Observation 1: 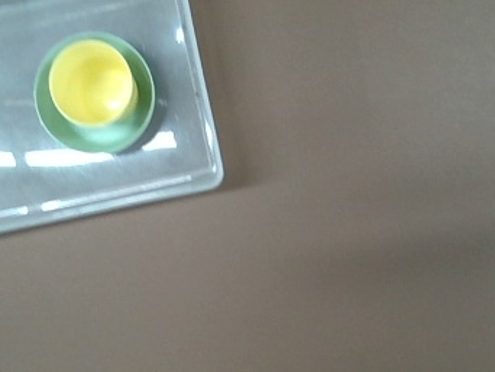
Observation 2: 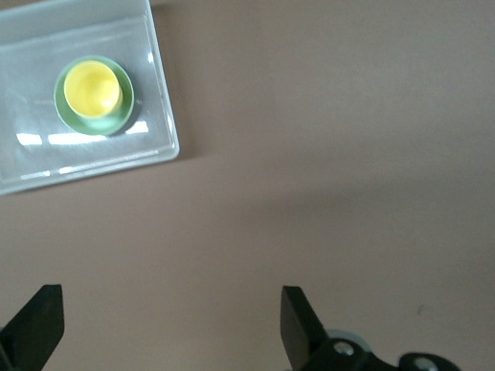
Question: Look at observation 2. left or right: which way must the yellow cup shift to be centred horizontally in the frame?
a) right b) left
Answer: a)

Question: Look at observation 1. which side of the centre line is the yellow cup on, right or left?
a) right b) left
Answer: b)

